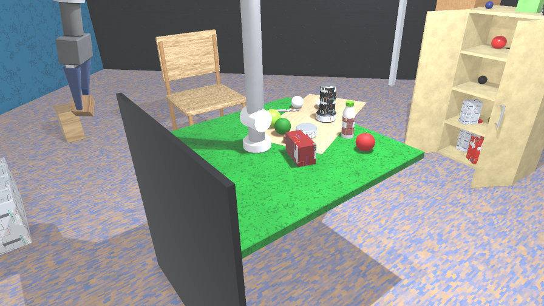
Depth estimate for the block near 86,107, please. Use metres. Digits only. 0.86
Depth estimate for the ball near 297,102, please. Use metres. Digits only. 1.63
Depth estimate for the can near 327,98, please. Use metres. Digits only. 1.46
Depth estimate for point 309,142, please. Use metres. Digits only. 1.19
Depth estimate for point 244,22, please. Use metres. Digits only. 1.10
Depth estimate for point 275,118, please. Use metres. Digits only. 1.44
